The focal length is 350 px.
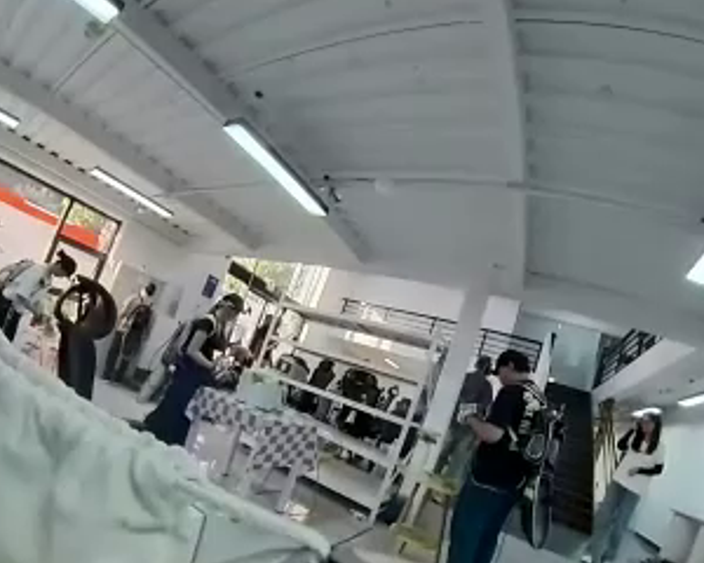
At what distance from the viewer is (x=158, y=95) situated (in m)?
2.747

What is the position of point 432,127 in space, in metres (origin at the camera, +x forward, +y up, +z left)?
(2.340, 1.024, -0.527)

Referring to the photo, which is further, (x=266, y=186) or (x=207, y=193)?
(x=207, y=193)

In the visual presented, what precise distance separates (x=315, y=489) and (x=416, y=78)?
3.598 meters

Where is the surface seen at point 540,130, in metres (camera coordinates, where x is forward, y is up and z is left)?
(2.001, 0.937, -1.102)

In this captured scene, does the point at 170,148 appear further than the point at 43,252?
No

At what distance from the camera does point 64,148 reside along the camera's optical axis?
3.979m

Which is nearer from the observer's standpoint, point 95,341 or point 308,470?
point 95,341

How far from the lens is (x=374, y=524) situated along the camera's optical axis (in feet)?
8.961

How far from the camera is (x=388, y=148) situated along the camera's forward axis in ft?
8.862

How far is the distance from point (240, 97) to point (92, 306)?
225.4cm

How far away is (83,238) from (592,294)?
681.8 cm

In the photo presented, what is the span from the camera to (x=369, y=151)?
2.804 meters

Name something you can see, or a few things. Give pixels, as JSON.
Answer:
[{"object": "bag", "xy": [34, 467]}]

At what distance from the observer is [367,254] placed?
444.9 centimetres

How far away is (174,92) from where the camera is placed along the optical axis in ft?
8.775

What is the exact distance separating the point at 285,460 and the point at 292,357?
1779mm

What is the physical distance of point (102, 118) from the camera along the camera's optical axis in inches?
126.37
